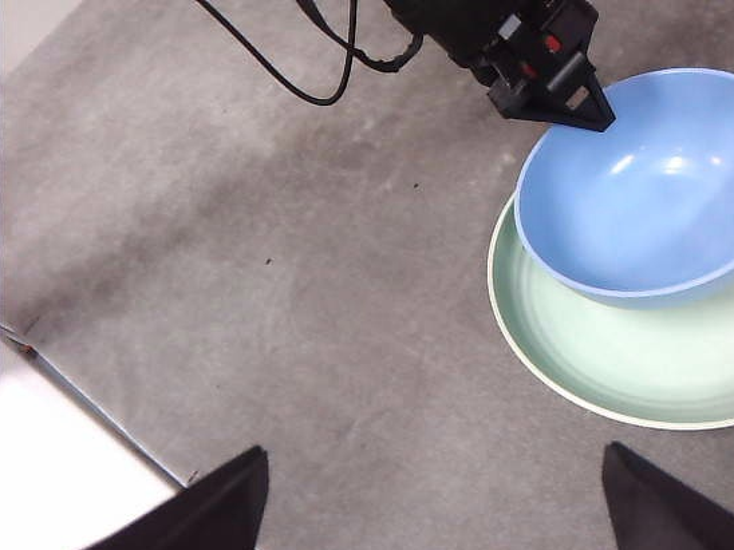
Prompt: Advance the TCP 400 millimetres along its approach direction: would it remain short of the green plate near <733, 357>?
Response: No

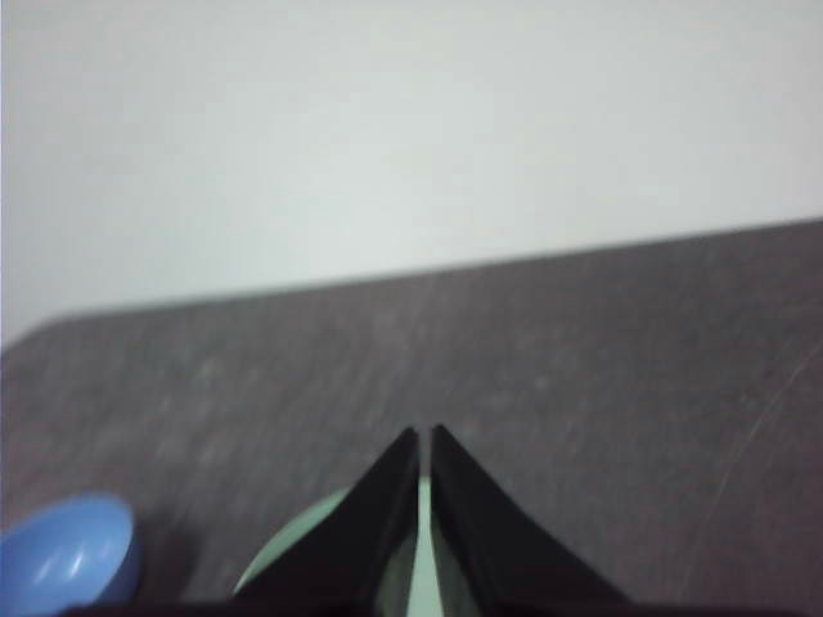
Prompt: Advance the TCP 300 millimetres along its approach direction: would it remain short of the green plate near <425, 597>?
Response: No

